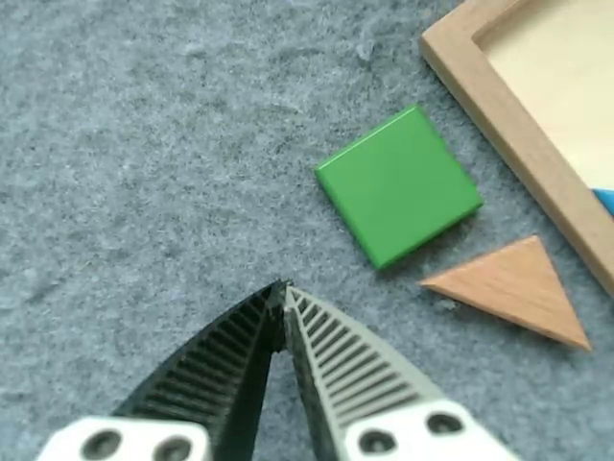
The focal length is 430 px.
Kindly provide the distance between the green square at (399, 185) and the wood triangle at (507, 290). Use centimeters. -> 4.0 centimeters
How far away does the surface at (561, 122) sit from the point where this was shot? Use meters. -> 0.125 meters
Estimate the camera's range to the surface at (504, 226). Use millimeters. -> 128 millimeters
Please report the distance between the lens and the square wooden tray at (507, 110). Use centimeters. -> 12.1 centimeters
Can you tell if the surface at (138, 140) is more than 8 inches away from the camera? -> no
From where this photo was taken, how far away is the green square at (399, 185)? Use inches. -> 4.8 inches
